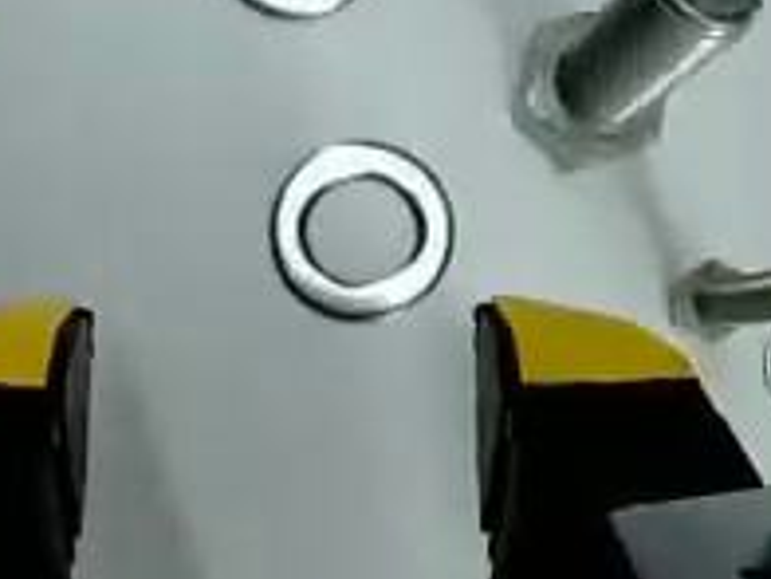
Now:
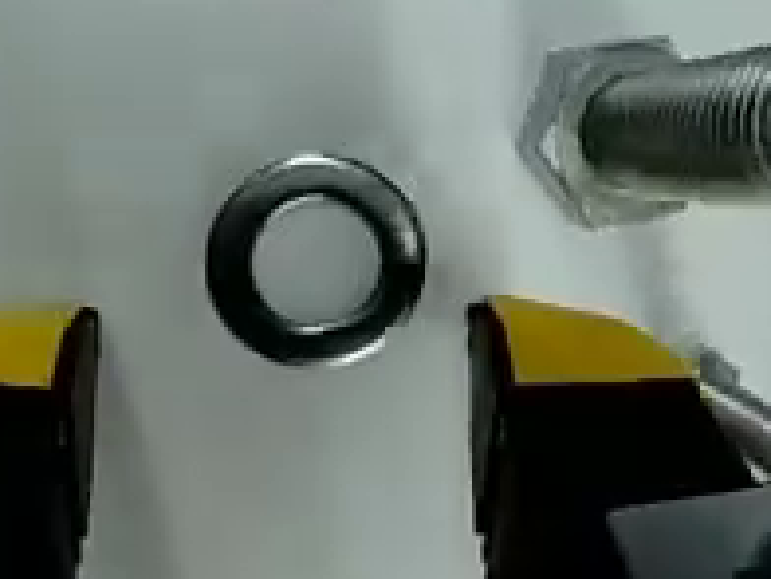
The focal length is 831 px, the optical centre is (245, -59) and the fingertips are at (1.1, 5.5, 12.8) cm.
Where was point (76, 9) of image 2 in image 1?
[139, 58]
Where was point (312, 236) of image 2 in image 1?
[355, 210]
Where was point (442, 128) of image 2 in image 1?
[446, 111]
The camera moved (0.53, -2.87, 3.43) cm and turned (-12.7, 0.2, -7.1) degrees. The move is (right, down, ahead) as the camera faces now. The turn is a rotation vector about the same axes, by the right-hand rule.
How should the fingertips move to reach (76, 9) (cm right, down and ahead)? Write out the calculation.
Match in image 1: (139, 58)
Lens distortion: small
Without the rotation = (139, 58) rotated by (12.7, -0.2, 7.1) degrees = (134, -141)
Parallax in y = -141 - 9 = -150 px
Pixels from centre = -141 - (-59) = -82 px
Depth = (focal length · move down - pixels from centre · move ahead) / parallax = (831 · (-2.87) - (-82) · 3.43) / (-150) = (-2384.97 - (-281.26)) / (-150) = -2103.71 / (-150) = 14.0 cm
Right of the camera = (x - centre x) · depth / focal length = (76 - 245) · 14.0 / 831 = -2.8 cm
Down from the camera = (y - centre y) · depth / focal length = (9 - (-59)) · 14.0 / 831 = 1.1 cm
Offset = (right, down, depth) - fingertips = (-2.8, 1.1, 14.0) - (1.1, 5.5, 12.8) = (-3.9, -4.4, 1.2) cm
If I closed now, would that point be between the fingertips? no
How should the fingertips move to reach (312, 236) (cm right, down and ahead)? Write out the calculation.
Match in image 1: (355, 210)
Lens distortion: small
Without the rotation = (355, 210) rotated by (12.7, -0.2, 7.1) degrees = (326, 28)
Parallax in y = 28 - 236 = -208 px
Pixels from centre = 28 - (-59) = 87 px
Depth = (focal length · move down - pixels from centre · move ahead) / parallax = (831 · (-2.87) - 87 · 3.43) / (-208) = (-2384.97 - 298.41) / (-208) = -2683.38 / (-208) = 12.9 cm
Right of the camera ≈ 1.1 cm
Down from the camera ≈ 4.8 cm
Offset = (right, down, depth) - fingertips = (1.1, 4.8, 12.9) - (1.1, 5.5, 12.8) = (0.0, -0.7, 0.1) cm
If I closed now, would that point be between the fingertips? yes
